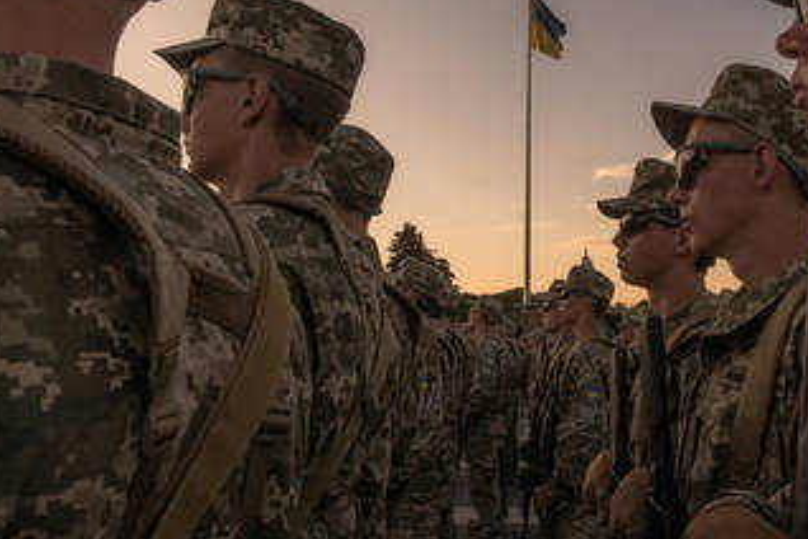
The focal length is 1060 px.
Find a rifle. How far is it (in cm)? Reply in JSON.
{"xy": [621, 418], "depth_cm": 178.2}
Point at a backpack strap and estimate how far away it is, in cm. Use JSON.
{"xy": [760, 387], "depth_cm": 116.1}
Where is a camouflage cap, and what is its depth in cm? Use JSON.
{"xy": [278, 36], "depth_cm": 128.5}
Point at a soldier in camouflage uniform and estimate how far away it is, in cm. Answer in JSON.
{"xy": [666, 301], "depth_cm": 189.8}
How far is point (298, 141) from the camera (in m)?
1.285
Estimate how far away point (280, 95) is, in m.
1.274
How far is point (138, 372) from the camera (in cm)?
69.9
